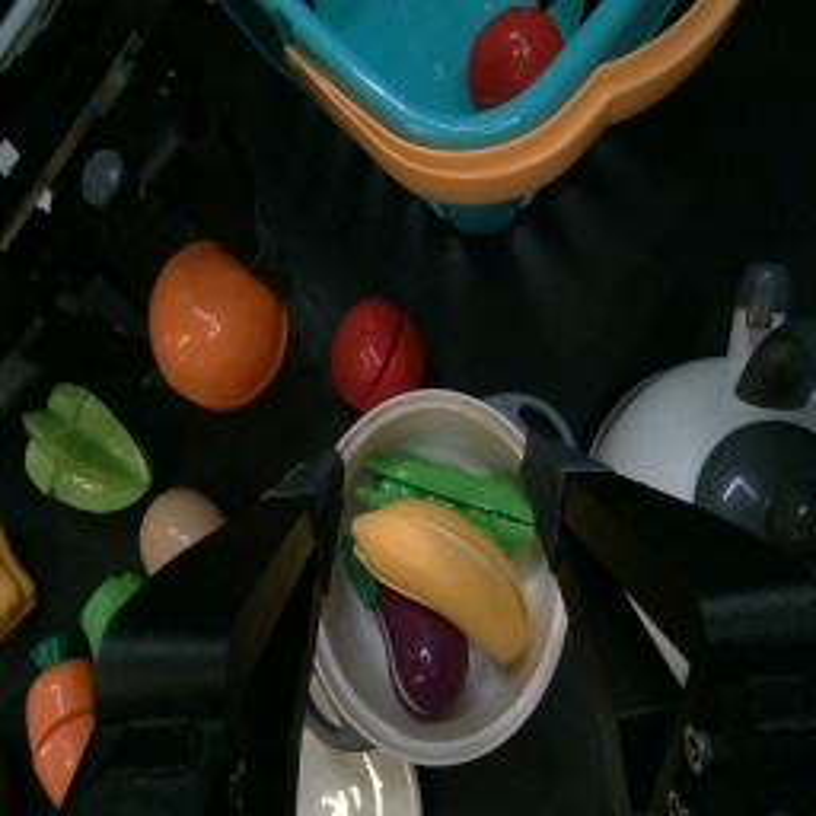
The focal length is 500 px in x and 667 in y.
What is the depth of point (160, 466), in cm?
30.6
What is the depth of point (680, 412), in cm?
21.3
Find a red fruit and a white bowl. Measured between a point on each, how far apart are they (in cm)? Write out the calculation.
Red fruit: at (377, 352), depth: about 25.7 cm
White bowl: at (444, 425), depth: about 24.4 cm
Gap in the image plane: about 4.3 cm
Depth gap = 25.7 - 24.4 = 1.3 cm
Straight-line distance = sqrt(gap in the image plane^2 + depth gap^2) = sqrt(4.3^2 + 1.3^2) = 4.5 cm
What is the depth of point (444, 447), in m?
0.254
